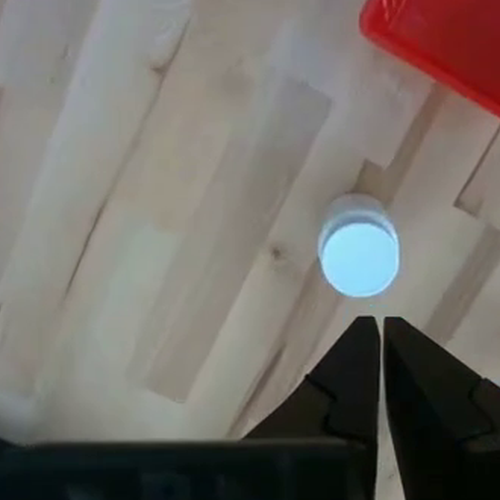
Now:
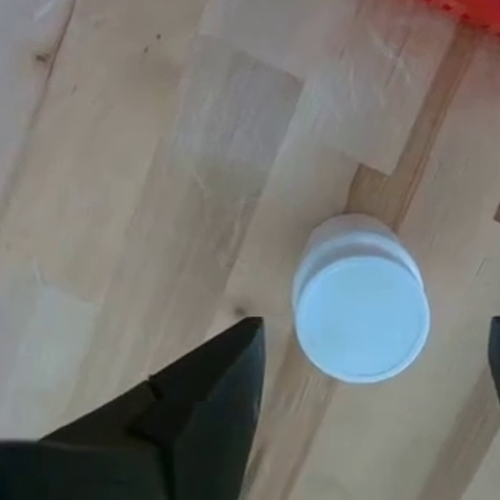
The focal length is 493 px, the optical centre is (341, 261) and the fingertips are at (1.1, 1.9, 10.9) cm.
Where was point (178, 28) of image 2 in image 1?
[252, 55]
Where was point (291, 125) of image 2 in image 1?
[322, 129]
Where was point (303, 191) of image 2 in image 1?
[326, 175]
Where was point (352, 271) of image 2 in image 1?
[357, 232]
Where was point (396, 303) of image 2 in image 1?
[381, 252]
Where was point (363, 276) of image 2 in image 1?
[363, 236]
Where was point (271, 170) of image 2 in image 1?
[307, 159]
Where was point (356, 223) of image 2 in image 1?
[361, 200]
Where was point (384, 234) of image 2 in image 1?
[377, 209]
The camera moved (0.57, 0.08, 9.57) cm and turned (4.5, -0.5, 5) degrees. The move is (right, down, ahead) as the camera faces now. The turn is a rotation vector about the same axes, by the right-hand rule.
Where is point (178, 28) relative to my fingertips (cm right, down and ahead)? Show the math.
In image 1: (252, 55)
Lens distortion: small
With the camera's turn undone = (252, 55) rotated by (-4.5, 0.5, -5) degrees = (243, 107)
Shift in y = 107 - 28 = 79 px
Pixels from centre = 107 - 261 = -154 px
Depth = (focal length × move down - pixels from centre × move ahead) / shift = (493 × 0.08 - (-154) × 9.57) / 79 = (39.44 - (-1473.78)) / 79 = 1513.22 / 79 = 19.2 cm
Right of the camera = (x - centre x) × depth / focal length = (178 - 341) × 19.2 / 493 = -6.3 cm
Down from the camera = (y - centre y) × depth / focal length = (28 - 261) × 19.2 / 493 = -9.1 cm
Offset = (right, down, depth) - fingertips = (-6.3, -9.1, 19.2) - (1.1, 1.9, 10.9) = (-7.4, -11.0, 8.3) cm
If I closed now, would that point be between the fingertips? no
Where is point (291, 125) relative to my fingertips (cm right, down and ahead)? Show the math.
In image 1: (322, 129)
Lens distortion: small
With the camera's turn undone = (322, 129) rotated by (-4.5, 0.5, -5) degrees = (317, 172)
Shift in y = 172 - 125 = 47 px
Pixels from centre = 172 - 261 = -89 px
Depth = (focal length × move down - pixels from centre × move ahead) / shift = (493 × 0.08 - (-89) × 9.57) / 47 = (39.44 - (-851.73)) / 47 = 891.17 / 47 = 19.0 cm
Right of the camera = (x - centre x) × depth / focal length = (291 - 341) × 19.0 / 493 = -1.9 cm
Down from the camera = (y - centre y) × depth / focal length = (125 - 261) × 19.0 / 493 = -5.2 cm
Offset = (right, down, depth) - fingertips = (-1.9, -5.2, 19.0) - (1.1, 1.9, 10.9) = (-3.0, -7.1, 8.1) cm
If I closed now, would that point be between the fingertips? no
